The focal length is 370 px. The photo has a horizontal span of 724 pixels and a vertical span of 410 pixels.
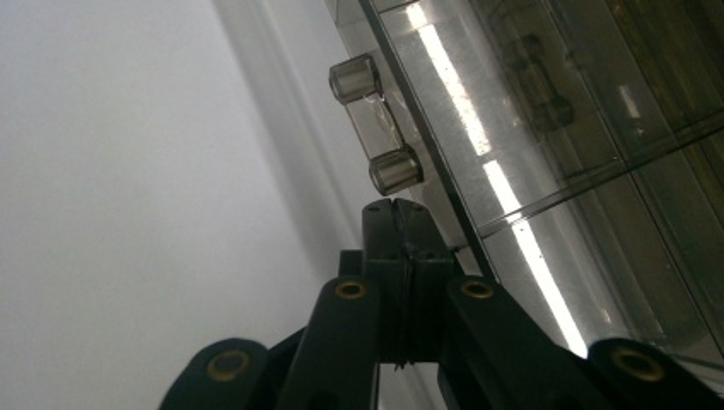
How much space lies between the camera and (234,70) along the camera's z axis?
0.443ft

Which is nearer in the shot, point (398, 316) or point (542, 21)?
point (398, 316)

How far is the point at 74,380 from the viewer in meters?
0.112

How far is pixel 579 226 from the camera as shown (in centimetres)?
14.5

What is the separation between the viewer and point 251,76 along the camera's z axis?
136mm

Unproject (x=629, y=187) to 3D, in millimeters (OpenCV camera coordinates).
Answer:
(89, -6, 122)

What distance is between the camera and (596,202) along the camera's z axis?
5.30 inches

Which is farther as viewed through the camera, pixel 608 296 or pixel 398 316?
pixel 608 296

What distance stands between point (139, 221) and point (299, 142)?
0.195ft

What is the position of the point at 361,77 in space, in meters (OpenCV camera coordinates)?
(0.000, -0.031, 0.090)

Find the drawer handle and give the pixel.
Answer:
(376, 127)

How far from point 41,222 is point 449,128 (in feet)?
0.470

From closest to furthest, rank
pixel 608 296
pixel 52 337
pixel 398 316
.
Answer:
pixel 398 316 → pixel 52 337 → pixel 608 296

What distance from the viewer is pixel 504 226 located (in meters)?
0.141

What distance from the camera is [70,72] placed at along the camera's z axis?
0.126 meters

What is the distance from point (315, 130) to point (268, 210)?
0.034 meters

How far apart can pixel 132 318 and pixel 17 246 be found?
0.137 feet

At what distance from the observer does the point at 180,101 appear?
0.130 metres
